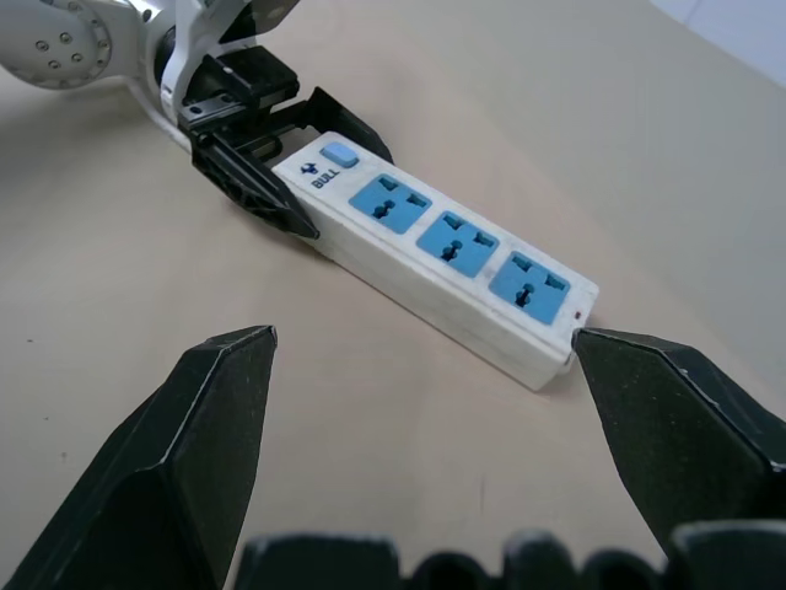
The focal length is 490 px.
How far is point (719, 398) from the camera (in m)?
0.065
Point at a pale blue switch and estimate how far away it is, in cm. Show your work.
Position in the image: (337, 153)
Endpoints: (325, 145), (356, 163)
Apparent size = √((356 - 325)² + (163 - 145)²) = 36 px
True size ≈ 2.0 cm
Distance = focal length · true size / apparent size = 490 · 2.0 / 36 = 27.2 cm
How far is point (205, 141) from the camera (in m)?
0.237
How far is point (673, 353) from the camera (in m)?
0.074
